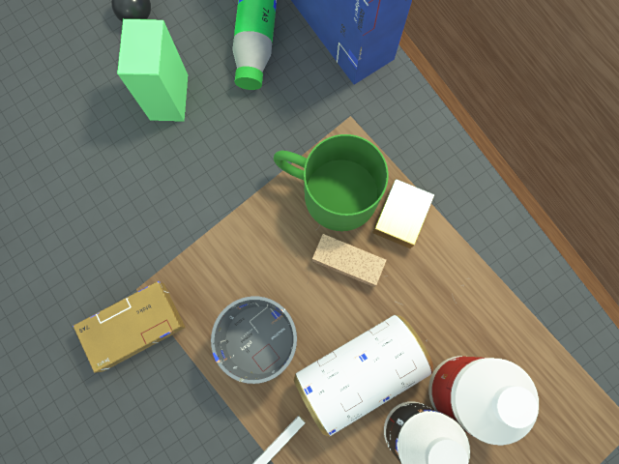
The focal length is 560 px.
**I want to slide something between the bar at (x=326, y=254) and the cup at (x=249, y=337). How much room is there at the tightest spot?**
6 centimetres

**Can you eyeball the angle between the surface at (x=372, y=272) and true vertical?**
90°

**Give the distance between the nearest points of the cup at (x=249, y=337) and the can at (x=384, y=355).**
1 centimetre

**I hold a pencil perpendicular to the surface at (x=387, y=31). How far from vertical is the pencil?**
90°

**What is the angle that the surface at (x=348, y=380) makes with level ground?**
8°

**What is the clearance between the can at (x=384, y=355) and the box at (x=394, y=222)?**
8 centimetres

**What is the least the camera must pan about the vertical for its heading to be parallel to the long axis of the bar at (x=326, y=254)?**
68°

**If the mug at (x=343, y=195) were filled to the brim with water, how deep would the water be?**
7 centimetres

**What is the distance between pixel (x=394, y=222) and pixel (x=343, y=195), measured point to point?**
6 centimetres

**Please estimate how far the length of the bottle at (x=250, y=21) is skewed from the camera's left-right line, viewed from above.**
85°

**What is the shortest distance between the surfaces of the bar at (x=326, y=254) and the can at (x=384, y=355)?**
4 centimetres

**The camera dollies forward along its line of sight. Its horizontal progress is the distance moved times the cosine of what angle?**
79°

